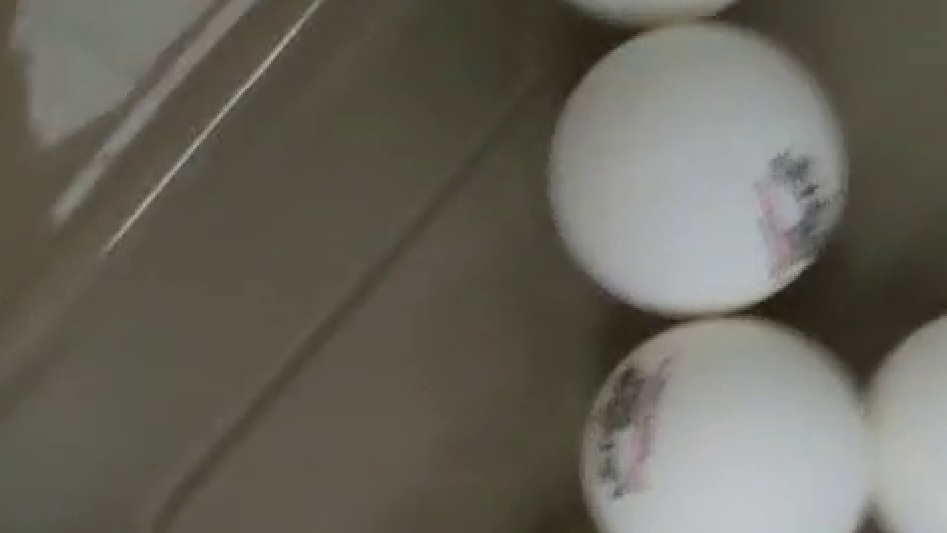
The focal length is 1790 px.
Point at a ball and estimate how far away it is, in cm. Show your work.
Position in the image: (697, 138)
Endpoints: (549, 186), (844, 154)
Apparent size = sqrt((844 - 549)^2 + (186 - 154)^2) = 297 px
Actual size: about 4.1 cm
Depth = focal length * actual size / apparent size = 1790 * 4.1 / 297 = 24.7 cm
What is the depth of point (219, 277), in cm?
26.0
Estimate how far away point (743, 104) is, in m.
0.24
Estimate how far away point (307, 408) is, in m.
0.26
